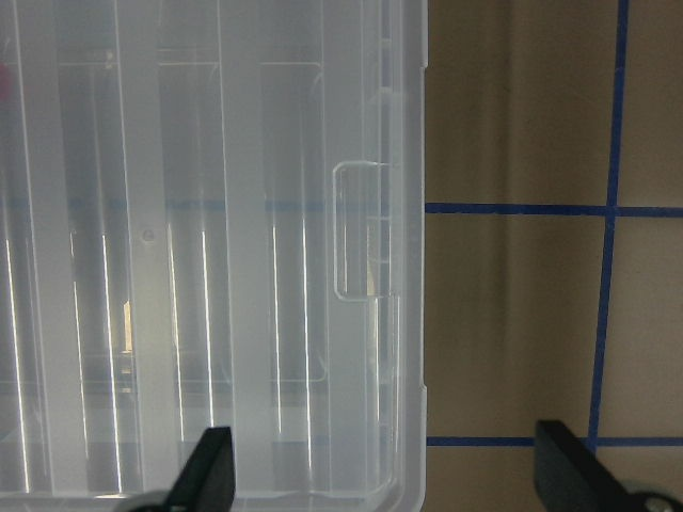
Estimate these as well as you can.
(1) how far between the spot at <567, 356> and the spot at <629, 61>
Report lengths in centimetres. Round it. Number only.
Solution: 29
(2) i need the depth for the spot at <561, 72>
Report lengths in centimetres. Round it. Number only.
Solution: 47
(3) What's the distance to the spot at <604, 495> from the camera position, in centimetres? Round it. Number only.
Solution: 11
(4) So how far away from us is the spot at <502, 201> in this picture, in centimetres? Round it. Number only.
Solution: 48
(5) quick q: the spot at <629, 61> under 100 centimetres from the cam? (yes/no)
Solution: yes
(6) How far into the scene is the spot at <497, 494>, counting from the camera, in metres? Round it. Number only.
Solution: 0.52
